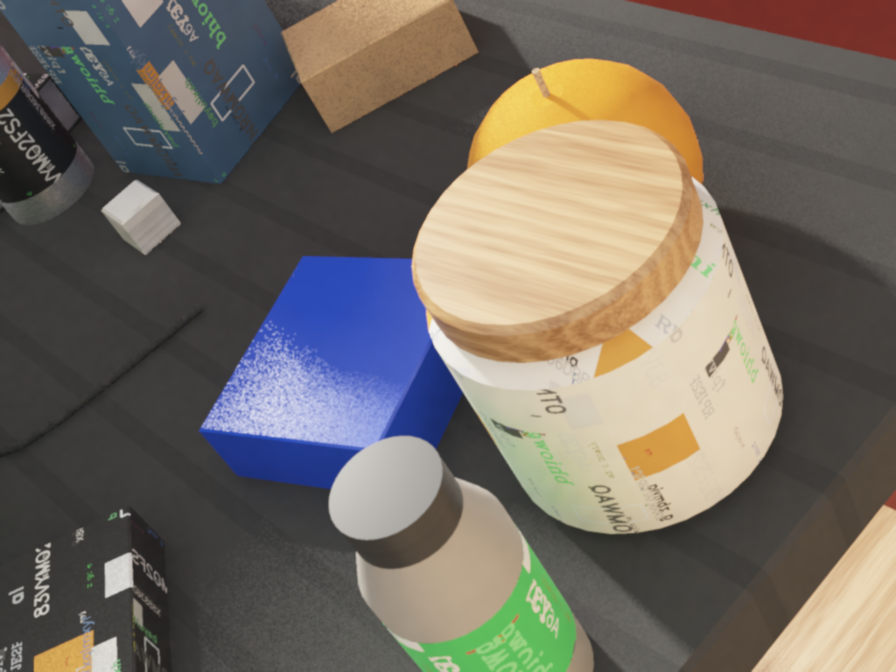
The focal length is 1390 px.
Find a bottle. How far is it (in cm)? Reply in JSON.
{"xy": [451, 567], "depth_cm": 33.2}
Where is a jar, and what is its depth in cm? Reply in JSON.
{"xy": [600, 325], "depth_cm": 34.7}
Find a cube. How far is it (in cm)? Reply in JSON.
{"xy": [141, 217], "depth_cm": 60.3}
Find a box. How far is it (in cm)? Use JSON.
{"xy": [333, 374], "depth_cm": 46.6}
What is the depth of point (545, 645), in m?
0.36
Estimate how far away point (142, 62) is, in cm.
58.1
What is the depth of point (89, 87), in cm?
61.8
